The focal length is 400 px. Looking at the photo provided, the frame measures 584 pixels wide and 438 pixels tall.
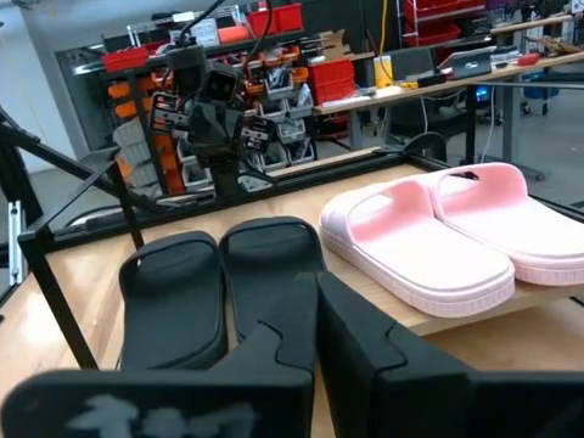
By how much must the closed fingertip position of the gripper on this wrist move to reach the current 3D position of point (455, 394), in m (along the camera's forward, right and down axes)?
(-0.071, 0.010, -0.002)

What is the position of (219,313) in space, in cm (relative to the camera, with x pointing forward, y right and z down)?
(29.7, -5.5, 7.2)

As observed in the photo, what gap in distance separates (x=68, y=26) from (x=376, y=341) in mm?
4261

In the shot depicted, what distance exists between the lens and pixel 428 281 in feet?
0.946

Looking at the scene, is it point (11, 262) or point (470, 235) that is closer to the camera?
point (470, 235)

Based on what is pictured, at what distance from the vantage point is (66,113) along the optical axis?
3.605 m

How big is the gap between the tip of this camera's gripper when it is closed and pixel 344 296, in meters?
0.023

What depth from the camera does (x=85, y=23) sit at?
3409 mm

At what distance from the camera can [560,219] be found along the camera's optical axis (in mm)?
345

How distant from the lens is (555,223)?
0.338m

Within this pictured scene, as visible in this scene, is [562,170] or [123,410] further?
[562,170]

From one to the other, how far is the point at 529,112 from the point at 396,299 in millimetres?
4364

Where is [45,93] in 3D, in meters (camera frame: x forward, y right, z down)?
(3.498, -2.265, -1.158)

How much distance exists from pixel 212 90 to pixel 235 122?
5.6 centimetres

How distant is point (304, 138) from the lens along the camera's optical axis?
2.426m

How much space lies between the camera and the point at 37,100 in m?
3.498

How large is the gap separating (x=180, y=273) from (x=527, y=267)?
0.927 feet

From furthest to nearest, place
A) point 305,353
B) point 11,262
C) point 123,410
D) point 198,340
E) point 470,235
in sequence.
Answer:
point 11,262, point 470,235, point 198,340, point 305,353, point 123,410

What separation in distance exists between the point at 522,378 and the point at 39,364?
38.1 cm

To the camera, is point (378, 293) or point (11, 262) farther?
point (11, 262)

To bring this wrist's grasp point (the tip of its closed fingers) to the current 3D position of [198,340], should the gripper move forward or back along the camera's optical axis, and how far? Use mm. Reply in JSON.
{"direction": "forward", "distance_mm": 163}

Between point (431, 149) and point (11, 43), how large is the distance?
13.198 feet

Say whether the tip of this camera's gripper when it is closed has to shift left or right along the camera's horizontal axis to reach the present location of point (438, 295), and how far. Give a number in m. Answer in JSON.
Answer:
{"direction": "right", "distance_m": 0.096}

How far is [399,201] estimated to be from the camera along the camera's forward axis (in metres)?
0.409

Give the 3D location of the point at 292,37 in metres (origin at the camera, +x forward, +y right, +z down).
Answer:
(2.414, 0.002, -1.114)

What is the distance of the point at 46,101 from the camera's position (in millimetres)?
3516

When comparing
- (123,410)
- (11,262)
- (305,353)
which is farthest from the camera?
(11,262)
